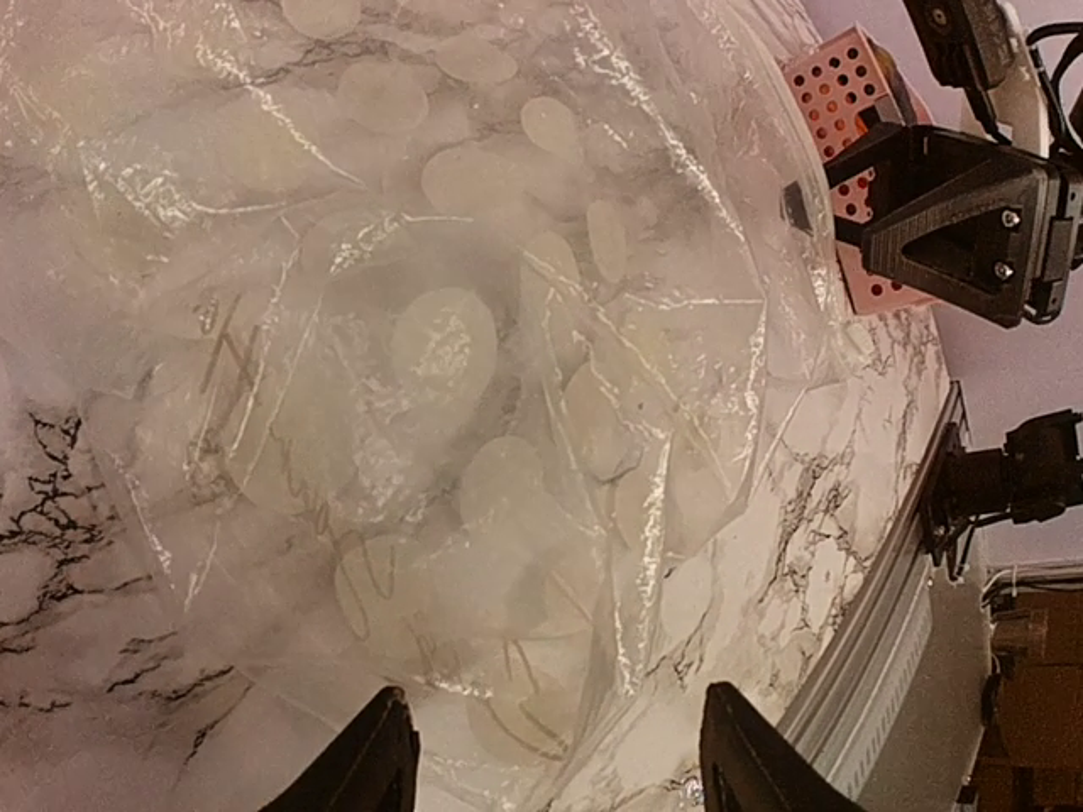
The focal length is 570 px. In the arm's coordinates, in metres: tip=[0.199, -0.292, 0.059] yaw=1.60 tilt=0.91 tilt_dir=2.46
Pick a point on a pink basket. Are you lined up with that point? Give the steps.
Pink basket: pixel (840, 80)
Going straight down, the gripper lands at: (425, 663)
Error right in the picture ≈ 0.260 m
Error up in the picture ≈ 0.325 m
Picture right, in the arm's axes = (cos(yaw), sin(yaw)) = (cos(1.60), sin(1.60)) = (-0.029, 1.000)
Picture up, in the arm's axes = (-sin(yaw), cos(yaw)) = (-1.000, -0.029)
Move = error right * picture right + error up * picture up = 0.260 * (-0.029, 1.000) + 0.325 * (-1.000, -0.029) = (-0.333, 0.251) m
Target = tip + move = (0.199, -0.292) + (-0.333, 0.251) = (-0.134, -0.041) m
Distance to move = sqrt((-0.333)^2 + 0.251^2) = 0.417 m
Lined up (within 0.02 m)? 0.417 >= 0.02, so no
